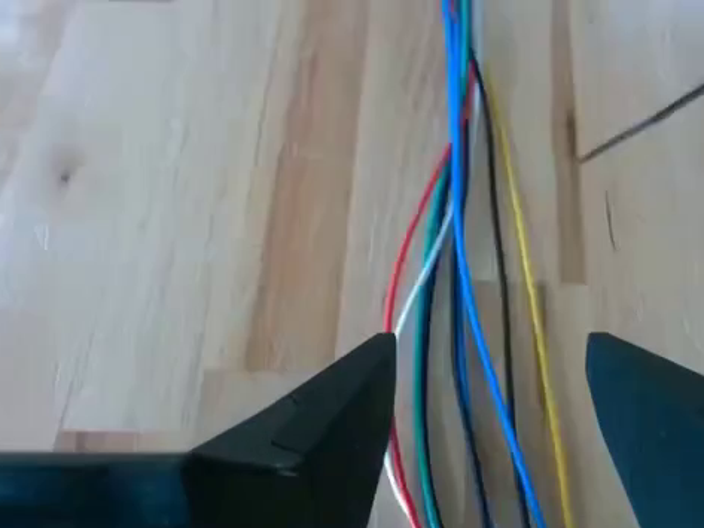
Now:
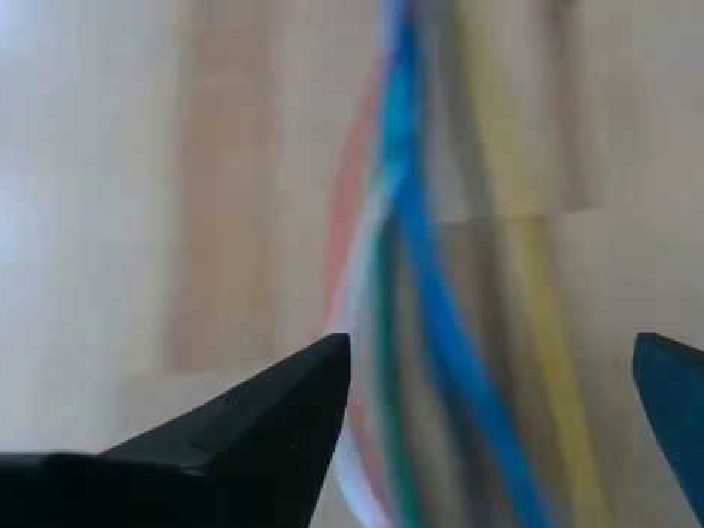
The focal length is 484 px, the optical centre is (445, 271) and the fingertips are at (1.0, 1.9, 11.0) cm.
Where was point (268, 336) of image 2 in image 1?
[326, 349]
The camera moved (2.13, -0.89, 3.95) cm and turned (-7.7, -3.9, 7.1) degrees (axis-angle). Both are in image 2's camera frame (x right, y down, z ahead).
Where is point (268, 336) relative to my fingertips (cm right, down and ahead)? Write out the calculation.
In image 1: (326, 349)
Lens distortion: small
Without the rotation = (326, 349) rotated by (7.7, 3.9, -7.1) degrees = (368, 294)
Shift in x = 368 - 268 = 100 px
Pixels from centre = 368 - 445 = -77 px
Depth = (focal length · move right - pixels from centre · move ahead) / shift = (484 · 2.13 - (-77) · 3.95) / 100 = (1030.92 - (-304.15)) / 100 = 1335.07 / 100 = 13.4 cm
Right of the camera = (x - centre x) · depth / focal length = (268 - 445) · 13.4 / 484 = -4.9 cm
Down from the camera = (y - centre y) · depth / focal length = (336 - 271) · 13.4 / 484 = 1.8 cm
From the fingertips = (right, down, depth) - fingertips = (-4.9, 1.8, 13.4) - (1.0, 1.9, 11.0) = (-5.9, -0.1, 2.4) cm
Between the fingers? no
